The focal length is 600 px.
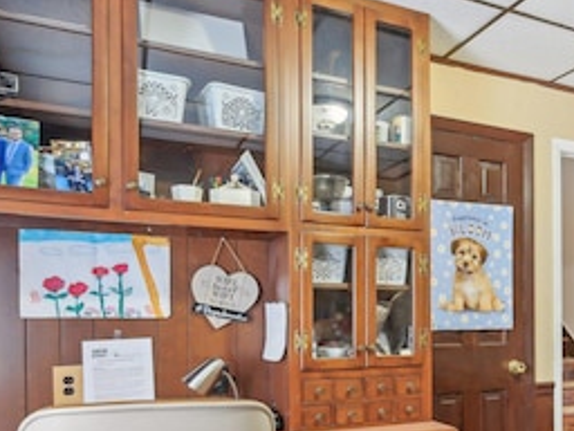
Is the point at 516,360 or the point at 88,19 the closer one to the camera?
the point at 88,19

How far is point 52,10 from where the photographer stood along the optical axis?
2.36 meters

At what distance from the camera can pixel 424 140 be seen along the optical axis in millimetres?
2583

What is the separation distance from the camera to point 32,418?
58.1 inches

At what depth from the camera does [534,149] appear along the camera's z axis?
126 inches

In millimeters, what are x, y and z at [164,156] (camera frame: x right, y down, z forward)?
(-410, -196, 2441)

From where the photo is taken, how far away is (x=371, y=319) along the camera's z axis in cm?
240

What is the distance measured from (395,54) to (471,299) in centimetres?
123

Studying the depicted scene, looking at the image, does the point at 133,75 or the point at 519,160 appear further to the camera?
the point at 519,160

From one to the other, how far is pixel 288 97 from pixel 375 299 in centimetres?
84

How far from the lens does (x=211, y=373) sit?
2.30 metres

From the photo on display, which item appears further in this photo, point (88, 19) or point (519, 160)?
point (519, 160)

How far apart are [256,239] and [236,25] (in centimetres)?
81

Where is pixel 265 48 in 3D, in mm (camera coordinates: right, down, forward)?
(-46, -611, 2494)

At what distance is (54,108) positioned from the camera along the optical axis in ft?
7.64

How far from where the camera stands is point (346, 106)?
100 inches

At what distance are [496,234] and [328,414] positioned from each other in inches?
54.7

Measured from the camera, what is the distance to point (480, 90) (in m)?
3.18

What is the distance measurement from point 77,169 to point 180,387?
0.88m

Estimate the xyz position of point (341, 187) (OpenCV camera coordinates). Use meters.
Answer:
(0.24, -0.11, 2.50)

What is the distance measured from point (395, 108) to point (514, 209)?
3.21ft
